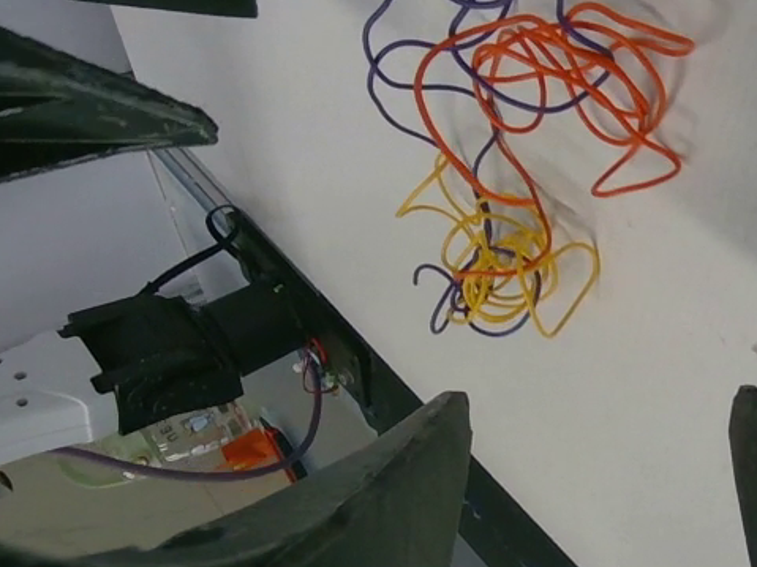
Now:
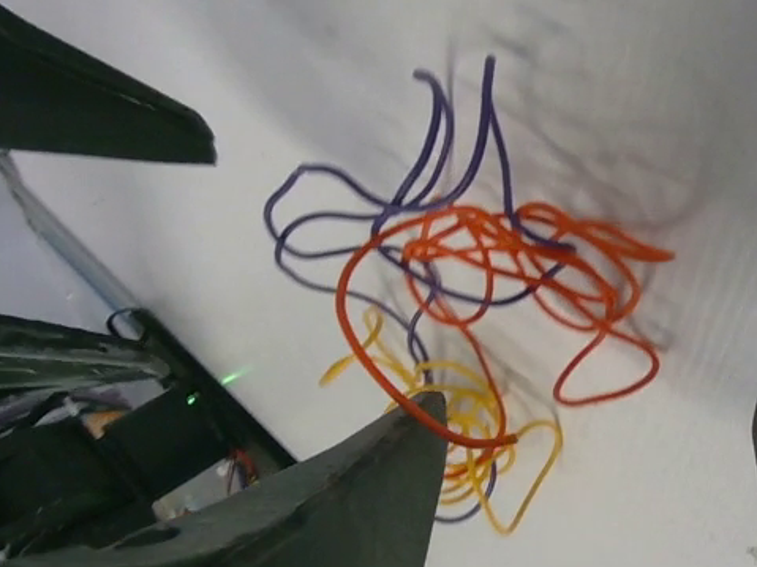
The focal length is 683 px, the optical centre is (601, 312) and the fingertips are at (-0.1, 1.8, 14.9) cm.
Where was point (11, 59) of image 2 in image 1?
out of view
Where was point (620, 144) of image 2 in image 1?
out of view
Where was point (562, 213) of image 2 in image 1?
[605, 11]
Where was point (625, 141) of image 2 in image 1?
out of view
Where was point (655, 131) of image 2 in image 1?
out of view
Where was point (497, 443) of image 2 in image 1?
[541, 256]
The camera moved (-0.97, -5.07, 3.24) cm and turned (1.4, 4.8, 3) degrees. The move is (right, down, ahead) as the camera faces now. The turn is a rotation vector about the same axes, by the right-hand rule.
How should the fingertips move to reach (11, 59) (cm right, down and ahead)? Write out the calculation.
Match in image 1: out of view, so can't triangulate
Depth by eye ~ 15.0 cm
Right of the camera = (x - centre x) * depth / focal length = (11 - 601) * 15.0 / 683 = -13.0 cm
Down from the camera = (y - centre y) * depth / focal length = (59 - 312) * 15.0 / 683 = -5.6 cm
From the fingertips = (right, down, depth) - fingertips = (-13.0, -5.6, 15.0) - (-0.1, 1.8, 14.9) = (-12.9, -7.4, 0.1) cm
Between the fingers? no
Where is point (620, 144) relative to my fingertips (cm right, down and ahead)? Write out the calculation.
Match in image 1: out of view, so can't triangulate
Depth by eye ~ 14.3 cm
Right of the camera = (x - centre x) * depth / focal length = (620 - 601) * 14.3 / 683 = 0.4 cm
Down from the camera = (y - centre y) * depth / focal length = (144 - 312) * 14.3 / 683 = -3.5 cm
From the fingertips = (right, down, depth) - fingertips = (0.4, -3.5, 14.3) - (-0.1, 1.8, 14.9) = (0.5, -5.3, -0.6) cm
Between the fingers? no
